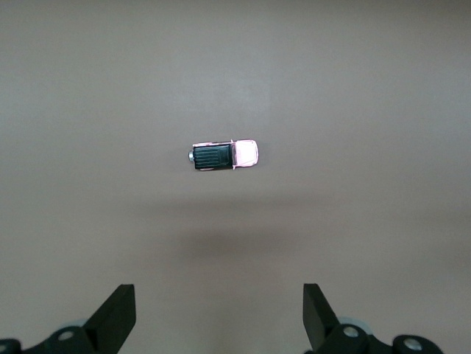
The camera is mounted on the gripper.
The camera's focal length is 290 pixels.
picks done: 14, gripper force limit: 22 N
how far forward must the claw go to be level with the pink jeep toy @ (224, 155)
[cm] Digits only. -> 37.9
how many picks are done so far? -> 14 picks
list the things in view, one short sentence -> There's a toy jeep, two black gripper fingers and a plain grey surface.
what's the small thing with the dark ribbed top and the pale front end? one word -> Car
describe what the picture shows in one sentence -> A small pink toy jeep with a dark roof sits alone on a plain greyish surface, with two black gripper fingers at the bottom of the frame.
